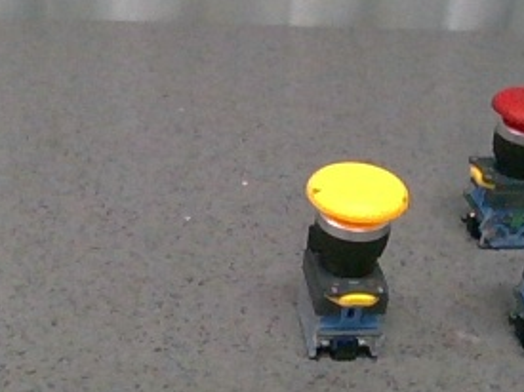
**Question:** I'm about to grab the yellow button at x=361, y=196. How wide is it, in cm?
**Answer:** ~4 cm

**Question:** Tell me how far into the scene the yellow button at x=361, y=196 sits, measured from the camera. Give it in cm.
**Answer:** ~29 cm

